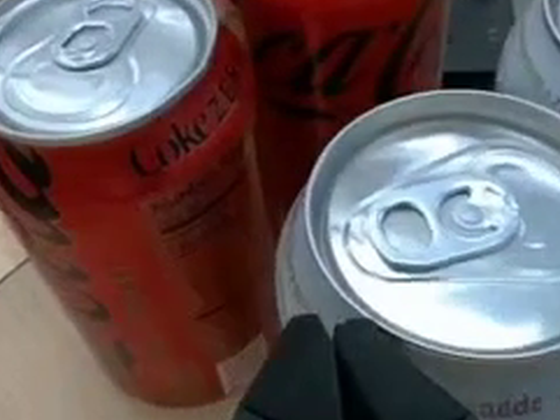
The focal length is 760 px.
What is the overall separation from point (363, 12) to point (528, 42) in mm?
47

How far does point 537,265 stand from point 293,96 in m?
0.11

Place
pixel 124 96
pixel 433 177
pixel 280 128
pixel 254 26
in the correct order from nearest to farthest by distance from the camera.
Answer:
pixel 433 177 → pixel 124 96 → pixel 254 26 → pixel 280 128

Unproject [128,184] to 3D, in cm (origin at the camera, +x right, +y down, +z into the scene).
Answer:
(-3.2, -0.5, 16.1)

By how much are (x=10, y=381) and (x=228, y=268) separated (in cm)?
10.0

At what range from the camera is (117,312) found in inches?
7.73

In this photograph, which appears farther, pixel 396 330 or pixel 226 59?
pixel 226 59

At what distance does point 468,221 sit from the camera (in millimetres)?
130

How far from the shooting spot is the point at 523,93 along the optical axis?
162mm

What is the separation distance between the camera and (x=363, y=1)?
190 millimetres

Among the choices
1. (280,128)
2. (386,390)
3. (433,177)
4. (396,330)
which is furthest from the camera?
(280,128)

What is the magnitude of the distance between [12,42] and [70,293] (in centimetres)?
6.5

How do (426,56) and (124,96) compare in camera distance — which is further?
(426,56)

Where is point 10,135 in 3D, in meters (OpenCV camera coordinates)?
(-0.055, -0.015, 0.154)

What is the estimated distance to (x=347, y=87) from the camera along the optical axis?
0.686 ft

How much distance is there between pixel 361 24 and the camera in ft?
0.64

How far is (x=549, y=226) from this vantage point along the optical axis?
0.425 feet

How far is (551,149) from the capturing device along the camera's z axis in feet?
0.46

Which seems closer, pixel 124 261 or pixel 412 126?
pixel 412 126

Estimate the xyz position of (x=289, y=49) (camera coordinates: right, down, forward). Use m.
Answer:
(0.003, -0.043, 0.202)

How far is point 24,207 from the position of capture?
0.17m
